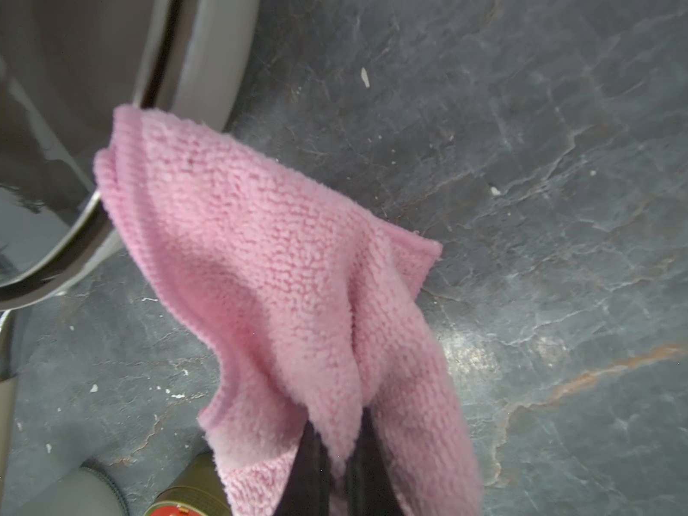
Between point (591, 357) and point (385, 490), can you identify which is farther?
point (591, 357)

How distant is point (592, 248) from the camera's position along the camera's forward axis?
0.131 metres

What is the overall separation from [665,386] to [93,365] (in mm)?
384

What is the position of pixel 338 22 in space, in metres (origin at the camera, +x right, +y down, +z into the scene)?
(-0.003, -0.111, 0.145)

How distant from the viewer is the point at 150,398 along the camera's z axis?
234 mm

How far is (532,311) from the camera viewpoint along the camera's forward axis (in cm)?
14.2

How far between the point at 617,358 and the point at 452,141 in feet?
0.397

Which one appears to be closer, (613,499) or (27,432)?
(613,499)

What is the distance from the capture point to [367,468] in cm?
6.7

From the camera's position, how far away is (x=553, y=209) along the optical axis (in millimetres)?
133

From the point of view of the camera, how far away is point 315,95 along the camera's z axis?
0.506 ft

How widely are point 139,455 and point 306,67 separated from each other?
0.319 metres

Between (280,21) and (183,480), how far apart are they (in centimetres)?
28.3

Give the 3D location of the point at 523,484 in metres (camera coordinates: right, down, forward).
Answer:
(0.097, 0.114, 0.158)

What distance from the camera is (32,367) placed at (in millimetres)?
277

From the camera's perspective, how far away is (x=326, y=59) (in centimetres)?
14.9

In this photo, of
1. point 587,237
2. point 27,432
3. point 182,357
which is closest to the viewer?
point 587,237

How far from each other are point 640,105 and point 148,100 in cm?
17.9

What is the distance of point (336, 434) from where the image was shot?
0.071m

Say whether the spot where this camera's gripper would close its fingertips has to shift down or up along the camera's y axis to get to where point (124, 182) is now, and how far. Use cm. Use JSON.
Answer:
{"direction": "up", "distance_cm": 6.7}

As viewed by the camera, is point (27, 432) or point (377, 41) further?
point (27, 432)

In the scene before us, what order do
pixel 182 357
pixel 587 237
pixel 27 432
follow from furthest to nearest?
pixel 27 432, pixel 182 357, pixel 587 237

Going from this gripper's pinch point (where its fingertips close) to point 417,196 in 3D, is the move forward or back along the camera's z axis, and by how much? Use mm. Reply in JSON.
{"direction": "forward", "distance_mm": 53}

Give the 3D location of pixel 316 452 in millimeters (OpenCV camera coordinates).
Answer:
(-7, 45, 71)

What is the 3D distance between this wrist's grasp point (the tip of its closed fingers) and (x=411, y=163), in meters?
0.114

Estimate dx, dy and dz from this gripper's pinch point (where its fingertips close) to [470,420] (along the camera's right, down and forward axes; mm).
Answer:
(71, 33, 66)

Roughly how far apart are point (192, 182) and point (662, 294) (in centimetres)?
18.6
